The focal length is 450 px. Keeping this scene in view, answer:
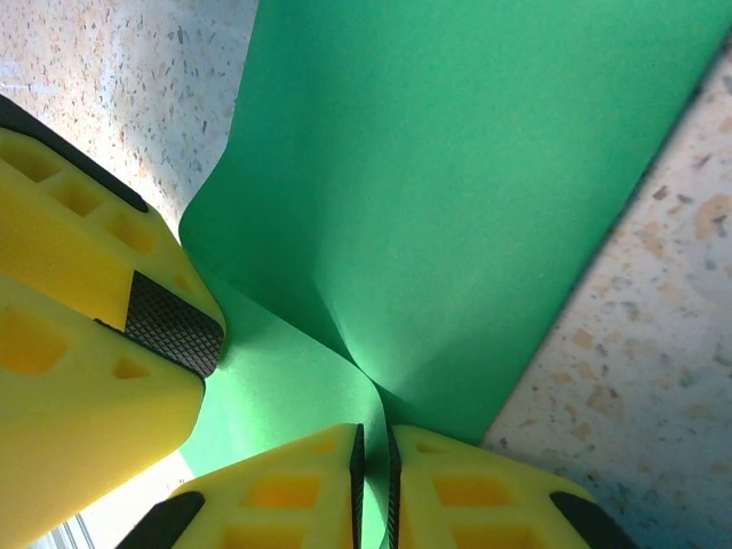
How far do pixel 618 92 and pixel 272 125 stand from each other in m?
0.075

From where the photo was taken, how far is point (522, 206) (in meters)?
0.072

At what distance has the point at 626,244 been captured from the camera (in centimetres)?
6.3

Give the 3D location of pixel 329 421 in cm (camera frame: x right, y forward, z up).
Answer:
(-0.9, 10.3, -3.3)

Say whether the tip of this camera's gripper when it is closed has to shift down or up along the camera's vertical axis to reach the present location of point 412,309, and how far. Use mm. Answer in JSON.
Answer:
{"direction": "up", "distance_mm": 29}

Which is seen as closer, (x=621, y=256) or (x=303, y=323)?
(x=621, y=256)

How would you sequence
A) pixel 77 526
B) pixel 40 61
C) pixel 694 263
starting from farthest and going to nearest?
1. pixel 77 526
2. pixel 40 61
3. pixel 694 263

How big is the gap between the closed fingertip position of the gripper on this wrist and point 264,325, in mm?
40

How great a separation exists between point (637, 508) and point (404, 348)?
45mm

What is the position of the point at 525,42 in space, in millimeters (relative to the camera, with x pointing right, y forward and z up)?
(24, 69, 37)

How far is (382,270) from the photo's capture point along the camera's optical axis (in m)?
0.091

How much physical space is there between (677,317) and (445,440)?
0.136 feet

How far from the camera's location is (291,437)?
0.364 ft

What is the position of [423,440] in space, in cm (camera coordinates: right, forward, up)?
(1.0, 8.0, -2.9)

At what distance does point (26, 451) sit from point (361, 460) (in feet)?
0.175

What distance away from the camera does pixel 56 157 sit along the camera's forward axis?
3.66 inches

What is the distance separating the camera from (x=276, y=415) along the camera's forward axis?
0.113 meters

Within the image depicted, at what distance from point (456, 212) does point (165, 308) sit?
2.41 inches

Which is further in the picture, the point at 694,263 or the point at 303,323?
the point at 303,323

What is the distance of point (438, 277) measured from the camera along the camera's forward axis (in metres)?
0.083

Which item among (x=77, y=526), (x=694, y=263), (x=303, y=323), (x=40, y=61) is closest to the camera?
(x=694, y=263)

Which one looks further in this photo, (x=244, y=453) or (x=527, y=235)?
(x=244, y=453)

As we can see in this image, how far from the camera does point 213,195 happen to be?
4.83 inches

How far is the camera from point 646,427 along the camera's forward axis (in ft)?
0.210

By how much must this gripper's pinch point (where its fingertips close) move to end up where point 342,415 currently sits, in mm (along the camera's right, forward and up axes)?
(-7, 7, 4)

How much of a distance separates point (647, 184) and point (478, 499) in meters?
0.053

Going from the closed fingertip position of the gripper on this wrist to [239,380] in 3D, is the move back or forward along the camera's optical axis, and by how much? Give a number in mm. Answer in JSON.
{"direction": "forward", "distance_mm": 27}
